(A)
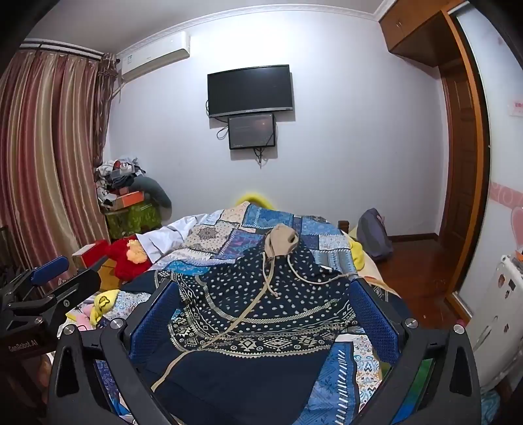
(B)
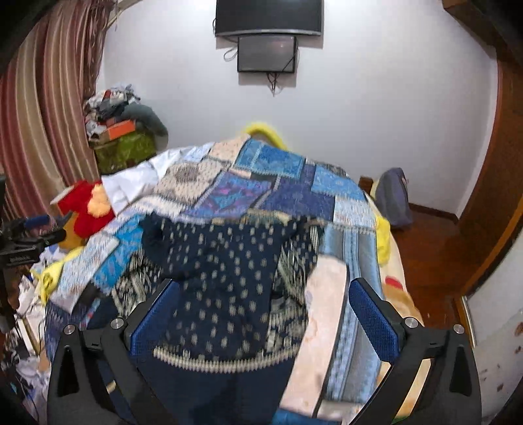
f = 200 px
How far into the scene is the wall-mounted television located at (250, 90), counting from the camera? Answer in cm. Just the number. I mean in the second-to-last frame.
145

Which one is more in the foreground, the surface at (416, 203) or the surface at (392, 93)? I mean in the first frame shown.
surface at (392, 93)

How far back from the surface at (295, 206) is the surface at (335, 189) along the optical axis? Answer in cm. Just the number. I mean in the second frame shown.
10

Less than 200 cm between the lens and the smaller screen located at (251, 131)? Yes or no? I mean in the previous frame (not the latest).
Yes.

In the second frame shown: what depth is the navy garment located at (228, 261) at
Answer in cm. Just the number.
36

